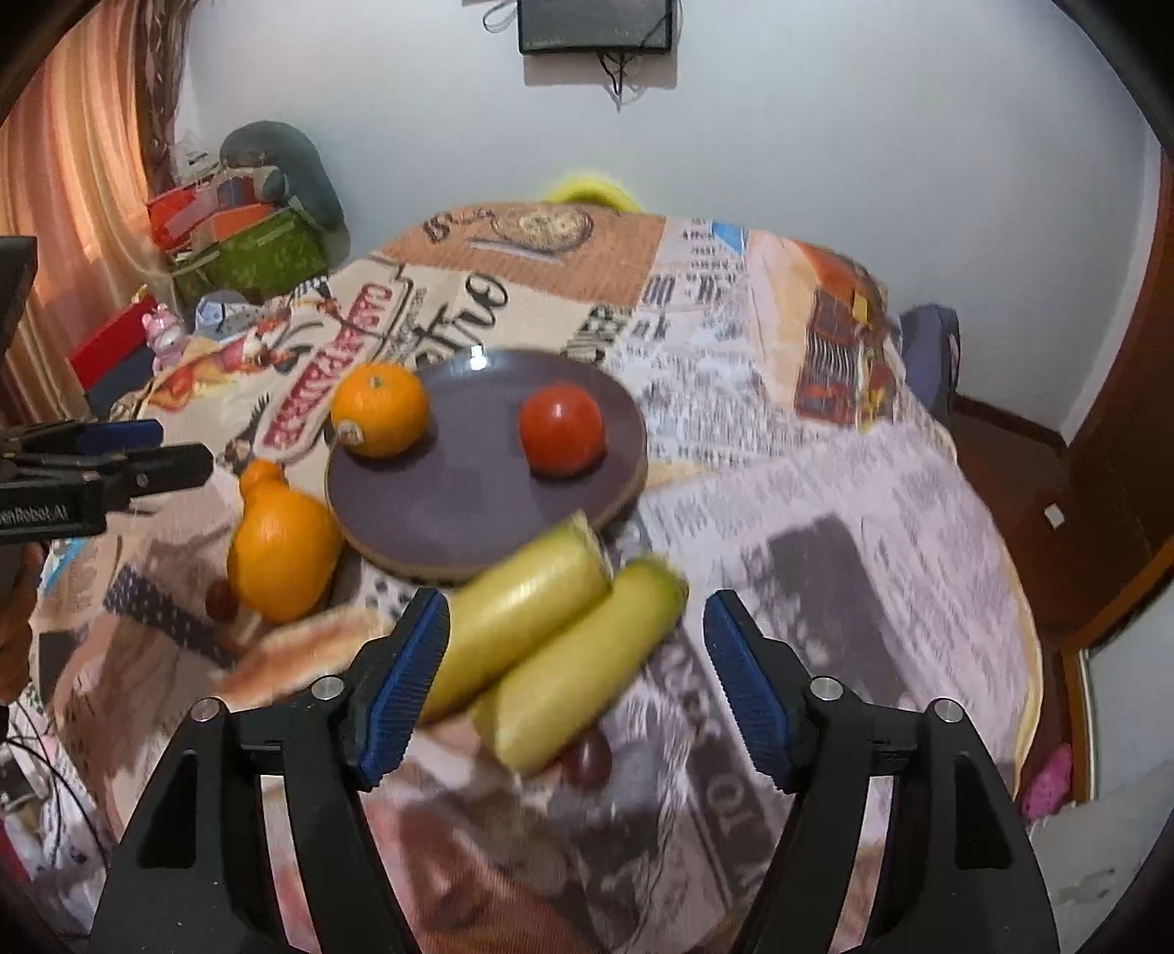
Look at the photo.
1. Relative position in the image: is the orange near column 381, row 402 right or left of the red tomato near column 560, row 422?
left
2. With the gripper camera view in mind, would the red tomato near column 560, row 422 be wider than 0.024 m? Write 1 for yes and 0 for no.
1
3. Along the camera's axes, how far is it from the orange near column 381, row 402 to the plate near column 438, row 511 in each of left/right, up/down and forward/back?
right: 0.036 m; down: 0.062 m; forward: 0.002 m
